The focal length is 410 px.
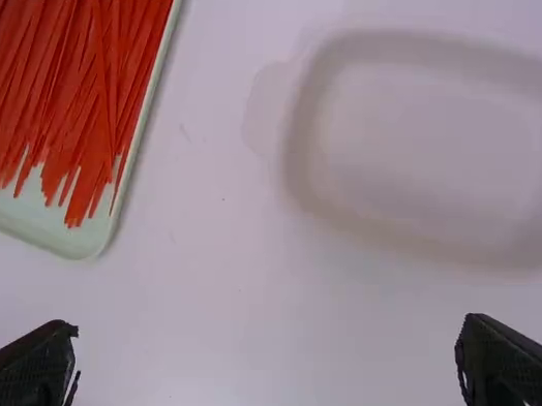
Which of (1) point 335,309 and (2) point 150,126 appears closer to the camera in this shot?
(1) point 335,309

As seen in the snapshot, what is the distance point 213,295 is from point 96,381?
0.129m

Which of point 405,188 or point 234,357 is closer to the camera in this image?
point 405,188

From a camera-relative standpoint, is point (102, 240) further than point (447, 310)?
Yes

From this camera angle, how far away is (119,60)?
0.316 m

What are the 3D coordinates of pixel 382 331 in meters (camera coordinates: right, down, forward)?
(0.079, 0.091, 0.290)

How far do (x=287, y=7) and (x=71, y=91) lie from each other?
0.606 ft

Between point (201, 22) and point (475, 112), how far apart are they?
0.692 ft

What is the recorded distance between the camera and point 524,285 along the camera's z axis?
10.68 inches

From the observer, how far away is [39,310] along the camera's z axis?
345mm

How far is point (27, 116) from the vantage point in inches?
13.24

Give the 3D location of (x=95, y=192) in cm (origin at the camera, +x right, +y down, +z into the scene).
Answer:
(-14.4, -0.8, 32.9)

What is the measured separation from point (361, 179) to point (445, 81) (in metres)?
0.087

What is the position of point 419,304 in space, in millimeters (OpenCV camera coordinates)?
(103, 71, 285)

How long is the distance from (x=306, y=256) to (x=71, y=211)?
0.651 feet

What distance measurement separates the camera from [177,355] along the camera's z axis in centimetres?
32.2

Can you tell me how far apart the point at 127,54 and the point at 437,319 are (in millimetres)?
303

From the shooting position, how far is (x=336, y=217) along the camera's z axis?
0.294 meters

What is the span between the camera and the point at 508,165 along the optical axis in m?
0.270

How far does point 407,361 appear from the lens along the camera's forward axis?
0.288 metres

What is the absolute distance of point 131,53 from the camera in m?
0.314
